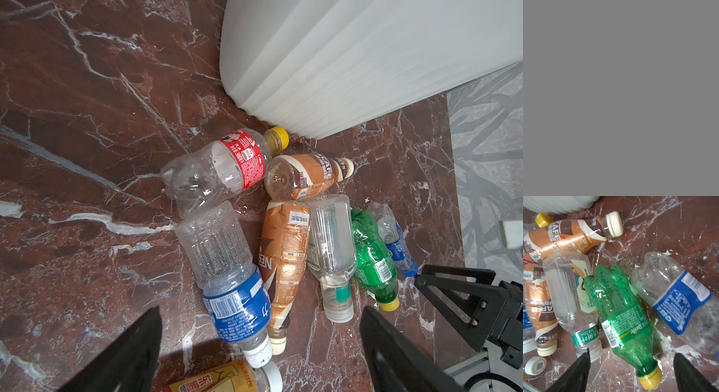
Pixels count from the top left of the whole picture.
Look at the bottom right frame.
1. In the left-right direction, how far is the blue-capped bottle @ <689, 311> from the fingers in cm?
6.9 cm right
2. My fingers need to get to the green bottle @ <621, 315>. Left or right, up or down, forward or back, by how much each in cm?
0.9 cm left, 1.0 cm up and 4.4 cm forward
3. Distance from the jaw tips to the blue-capped bottle @ <689, 311> along the approach axis in cm?
4.2 cm
